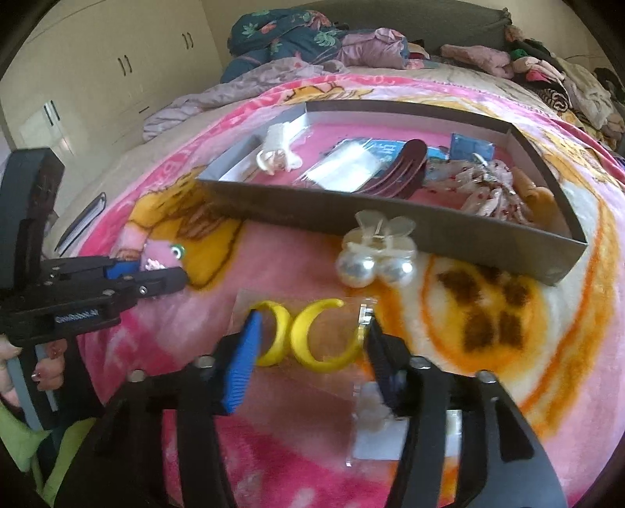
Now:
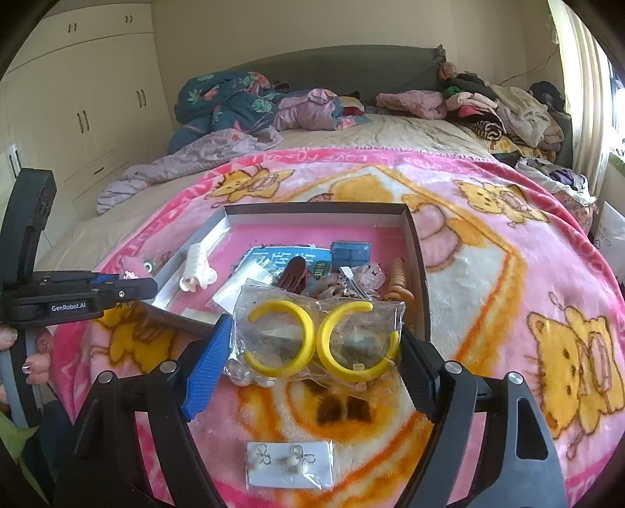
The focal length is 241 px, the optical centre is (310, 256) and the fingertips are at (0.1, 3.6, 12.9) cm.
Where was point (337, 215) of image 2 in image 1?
[439, 121]
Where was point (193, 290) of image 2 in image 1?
[272, 173]
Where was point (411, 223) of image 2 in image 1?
[521, 140]
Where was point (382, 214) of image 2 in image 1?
[485, 128]
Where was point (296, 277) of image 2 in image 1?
[415, 161]
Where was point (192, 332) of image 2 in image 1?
[269, 218]
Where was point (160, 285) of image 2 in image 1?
[226, 167]
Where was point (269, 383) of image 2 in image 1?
[400, 282]
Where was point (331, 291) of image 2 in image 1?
[468, 174]
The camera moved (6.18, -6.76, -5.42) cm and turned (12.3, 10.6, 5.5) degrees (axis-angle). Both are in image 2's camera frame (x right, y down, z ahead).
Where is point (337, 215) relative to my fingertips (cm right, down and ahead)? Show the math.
Same point in image 1: (439, 121)
Lens distortion: too large to triangulate
Estimated depth ≈ 35.1 cm
Right of the camera = (x - centre x) · depth / focal length = (337 - 310) · 35.1 / 241 = 3.9 cm
Down from the camera = (y - centre y) · depth / focal length = (215 - 256) · 35.1 / 241 = -6.0 cm
From the fingertips = (right, down, depth) - fingertips = (3.9, -6.0, 35.1) - (0.1, 3.6, 12.9) = (3.8, -9.6, 22.2) cm
Is that point where the fingertips would close? no
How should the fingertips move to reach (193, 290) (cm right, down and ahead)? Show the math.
Same point in image 1: (272, 173)
Lens distortion: too large to triangulate
Estimated depth ≈ 26.7 cm
Right of the camera ≈ -14.3 cm
Down from the camera ≈ 4.2 cm
From the fingertips = (right, down, depth) - fingertips = (-14.3, 4.2, 26.7) - (0.1, 3.6, 12.9) = (-14.4, 0.6, 13.8) cm
Is that point where the fingertips would close? no
